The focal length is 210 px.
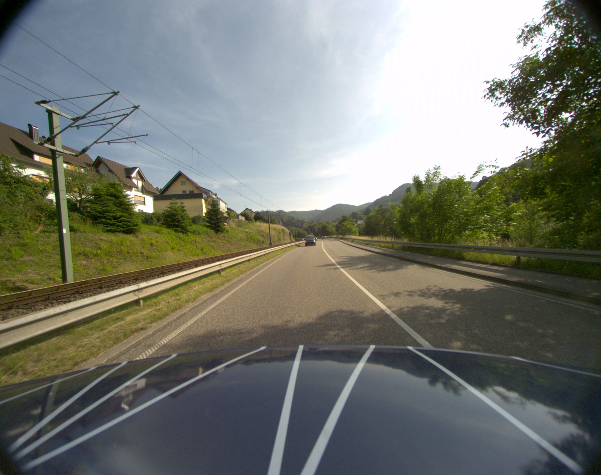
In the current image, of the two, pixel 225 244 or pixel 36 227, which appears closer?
pixel 36 227

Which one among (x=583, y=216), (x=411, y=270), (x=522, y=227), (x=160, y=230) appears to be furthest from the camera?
(x=522, y=227)

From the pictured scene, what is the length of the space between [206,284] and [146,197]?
4070 cm

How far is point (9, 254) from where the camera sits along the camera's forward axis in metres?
10.2

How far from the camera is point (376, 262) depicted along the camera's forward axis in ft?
43.2

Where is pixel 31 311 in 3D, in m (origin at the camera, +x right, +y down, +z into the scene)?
(-6.47, 1.71, 5.05)

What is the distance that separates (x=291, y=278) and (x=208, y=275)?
10.5ft

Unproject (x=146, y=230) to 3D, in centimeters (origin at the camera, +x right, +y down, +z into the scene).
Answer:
(-1563, -98, 2132)

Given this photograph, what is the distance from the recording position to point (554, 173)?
651 centimetres

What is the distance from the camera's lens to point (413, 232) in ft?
55.0

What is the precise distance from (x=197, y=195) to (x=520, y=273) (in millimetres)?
56522

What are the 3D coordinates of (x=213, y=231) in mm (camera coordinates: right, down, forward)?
(-13503, -1239, 32496)

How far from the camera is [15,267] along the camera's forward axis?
9636 mm

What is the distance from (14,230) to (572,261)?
78.4 ft

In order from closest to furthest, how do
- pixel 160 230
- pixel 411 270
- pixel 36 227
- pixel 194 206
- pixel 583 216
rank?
pixel 583 216
pixel 411 270
pixel 36 227
pixel 160 230
pixel 194 206

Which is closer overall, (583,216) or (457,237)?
(583,216)

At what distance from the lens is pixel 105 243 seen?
1511 centimetres

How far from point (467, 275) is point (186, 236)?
26.4m

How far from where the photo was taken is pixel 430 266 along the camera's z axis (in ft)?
33.9

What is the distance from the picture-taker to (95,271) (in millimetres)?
12134

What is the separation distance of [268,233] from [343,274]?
1610 inches

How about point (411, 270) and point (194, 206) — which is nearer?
point (411, 270)

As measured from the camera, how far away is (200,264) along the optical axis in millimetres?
12272
